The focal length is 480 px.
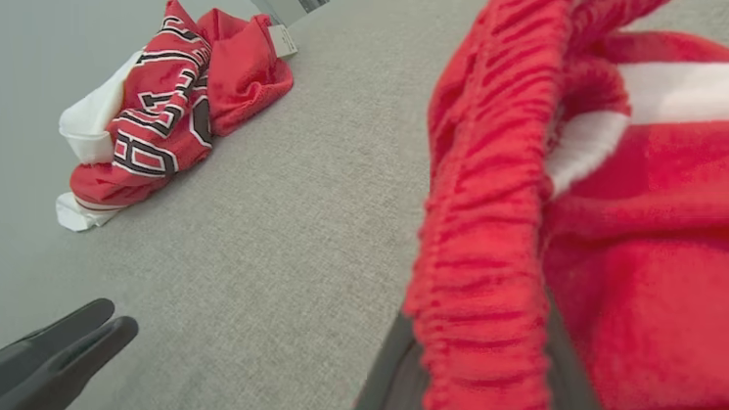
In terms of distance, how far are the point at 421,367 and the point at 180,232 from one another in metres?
0.295

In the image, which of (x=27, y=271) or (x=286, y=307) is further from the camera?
(x=27, y=271)

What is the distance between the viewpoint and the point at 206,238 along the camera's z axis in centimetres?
31.4

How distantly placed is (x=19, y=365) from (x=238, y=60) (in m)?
0.250

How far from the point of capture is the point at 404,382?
68 mm

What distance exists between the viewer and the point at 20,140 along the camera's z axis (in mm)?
899

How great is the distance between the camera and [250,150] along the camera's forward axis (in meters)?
0.363

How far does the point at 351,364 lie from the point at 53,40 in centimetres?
91.7

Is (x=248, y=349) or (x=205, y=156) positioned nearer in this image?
(x=248, y=349)

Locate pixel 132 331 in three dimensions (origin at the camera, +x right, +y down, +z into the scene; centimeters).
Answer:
(-9.2, 5.1, 21.7)

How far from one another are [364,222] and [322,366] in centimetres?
7.1

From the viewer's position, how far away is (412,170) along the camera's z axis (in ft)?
0.806

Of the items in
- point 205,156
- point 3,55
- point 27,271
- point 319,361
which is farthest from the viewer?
point 3,55

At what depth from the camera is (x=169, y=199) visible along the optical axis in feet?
1.250

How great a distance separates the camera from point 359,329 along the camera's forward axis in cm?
20.0

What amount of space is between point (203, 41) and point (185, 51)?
0.032 metres

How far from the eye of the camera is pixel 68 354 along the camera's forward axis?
8.02 inches

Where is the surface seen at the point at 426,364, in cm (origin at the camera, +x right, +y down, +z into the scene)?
(0.9, 2.3, 6.9)

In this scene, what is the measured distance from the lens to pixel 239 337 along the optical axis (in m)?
0.241

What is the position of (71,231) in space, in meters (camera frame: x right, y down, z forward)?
(-0.242, 0.022, 0.458)

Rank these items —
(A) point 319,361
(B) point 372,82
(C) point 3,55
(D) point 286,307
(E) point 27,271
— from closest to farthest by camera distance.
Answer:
(A) point 319,361
(D) point 286,307
(B) point 372,82
(E) point 27,271
(C) point 3,55

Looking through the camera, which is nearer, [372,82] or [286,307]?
[286,307]
